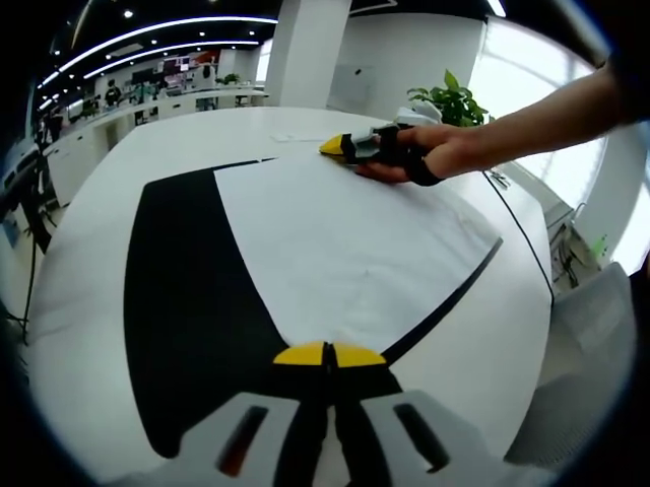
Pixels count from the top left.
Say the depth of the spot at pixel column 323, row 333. Estimated at 12.8 centimetres.
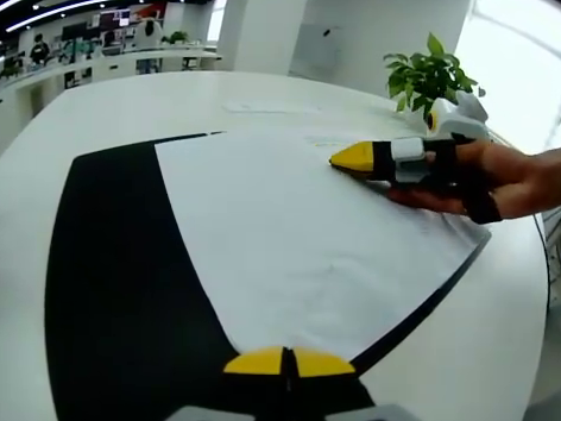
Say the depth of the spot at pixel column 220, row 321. Estimated at 12.5 centimetres.
